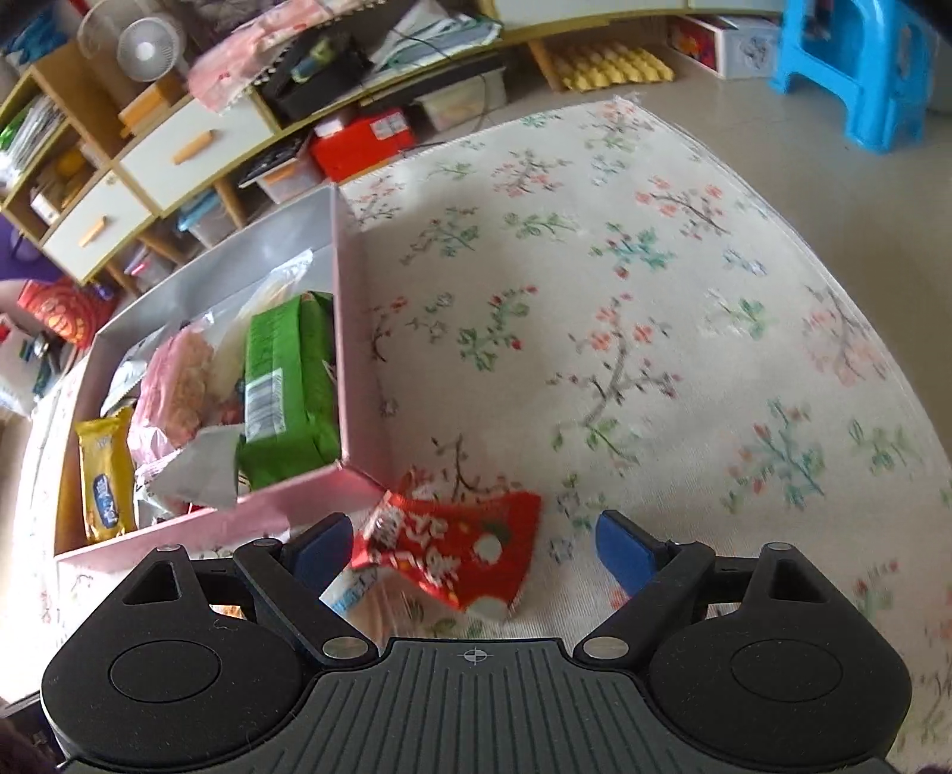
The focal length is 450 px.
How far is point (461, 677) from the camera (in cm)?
5.2
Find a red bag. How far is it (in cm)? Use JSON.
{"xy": [467, 555], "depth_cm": 15.0}
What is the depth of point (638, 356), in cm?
18.6
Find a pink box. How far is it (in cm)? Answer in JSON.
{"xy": [319, 221], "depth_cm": 26.5}
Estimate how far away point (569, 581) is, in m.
0.155
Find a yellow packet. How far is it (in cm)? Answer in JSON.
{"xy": [107, 466], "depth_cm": 19.9}
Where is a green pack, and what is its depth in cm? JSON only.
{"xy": [292, 431], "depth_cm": 16.7}
